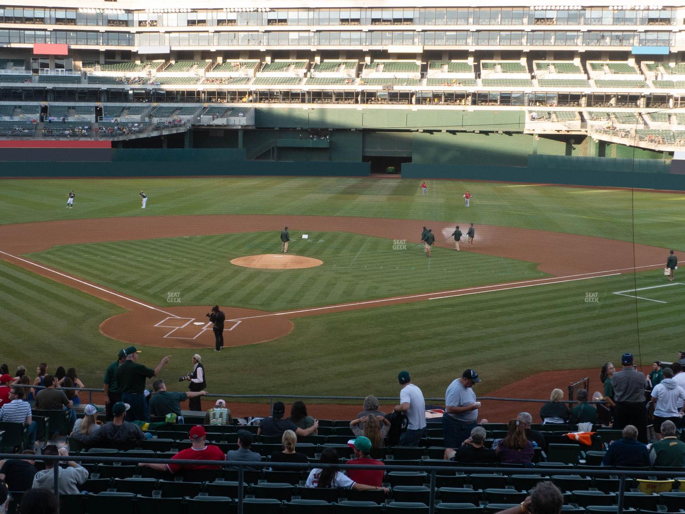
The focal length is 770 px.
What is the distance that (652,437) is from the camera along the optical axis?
13758 millimetres

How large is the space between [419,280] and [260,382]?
1401cm

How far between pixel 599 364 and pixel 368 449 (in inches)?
542

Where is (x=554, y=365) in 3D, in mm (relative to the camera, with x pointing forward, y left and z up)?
(20304, -5430, -2777)

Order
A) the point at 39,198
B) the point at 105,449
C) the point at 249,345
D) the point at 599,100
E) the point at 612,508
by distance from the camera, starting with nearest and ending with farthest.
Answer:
the point at 612,508 → the point at 105,449 → the point at 249,345 → the point at 39,198 → the point at 599,100

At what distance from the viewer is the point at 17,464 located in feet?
25.8

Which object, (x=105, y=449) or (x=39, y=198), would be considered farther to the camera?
(x=39, y=198)

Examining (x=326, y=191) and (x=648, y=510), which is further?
(x=326, y=191)

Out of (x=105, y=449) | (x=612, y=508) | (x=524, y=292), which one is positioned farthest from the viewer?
(x=524, y=292)

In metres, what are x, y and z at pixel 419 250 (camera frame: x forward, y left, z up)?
(39.22, -3.86, 0.35)

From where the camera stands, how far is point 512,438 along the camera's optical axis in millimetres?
9278

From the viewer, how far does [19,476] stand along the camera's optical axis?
785cm

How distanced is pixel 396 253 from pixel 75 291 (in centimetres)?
1622

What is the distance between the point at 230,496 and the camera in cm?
810

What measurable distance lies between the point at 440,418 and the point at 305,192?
51.8 meters

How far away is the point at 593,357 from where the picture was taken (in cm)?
2096

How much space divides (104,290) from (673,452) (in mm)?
22365

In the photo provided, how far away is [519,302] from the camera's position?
27511mm

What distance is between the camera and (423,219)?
169 ft

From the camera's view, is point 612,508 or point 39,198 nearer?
point 612,508

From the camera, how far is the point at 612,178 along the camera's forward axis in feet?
215

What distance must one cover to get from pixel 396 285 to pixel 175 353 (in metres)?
11.7

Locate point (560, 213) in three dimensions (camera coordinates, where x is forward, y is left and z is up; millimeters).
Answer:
(49354, -13551, 2705)
